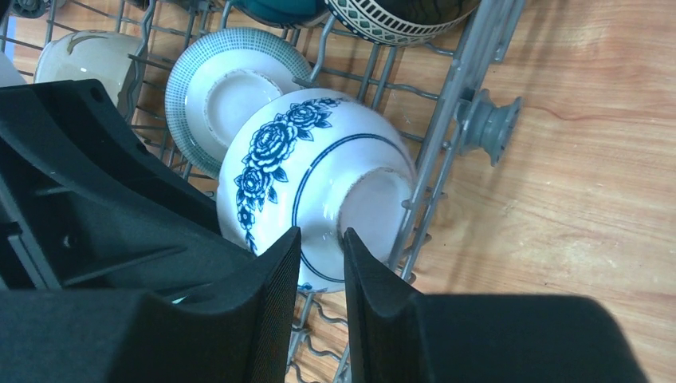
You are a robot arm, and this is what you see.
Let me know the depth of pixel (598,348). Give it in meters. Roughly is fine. 0.03 m
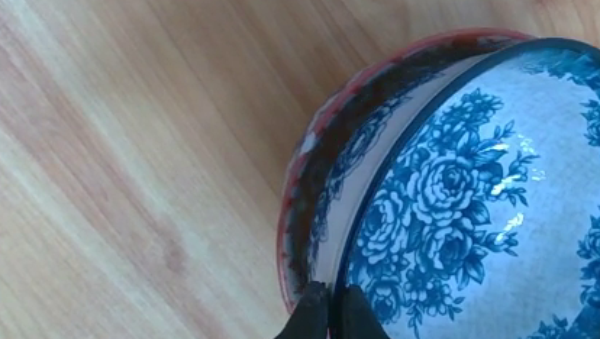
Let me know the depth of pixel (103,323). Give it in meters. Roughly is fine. 0.22 m
